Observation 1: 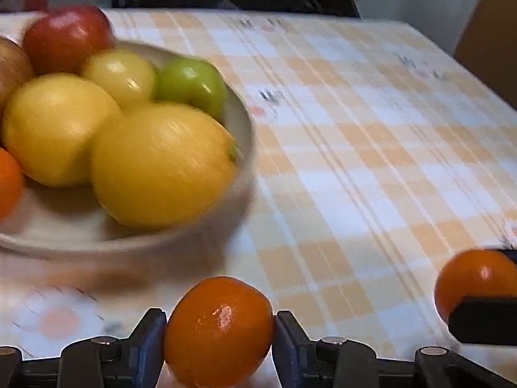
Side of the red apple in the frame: left.
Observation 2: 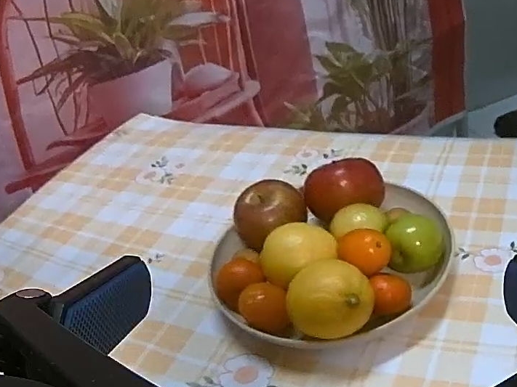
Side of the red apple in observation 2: right.
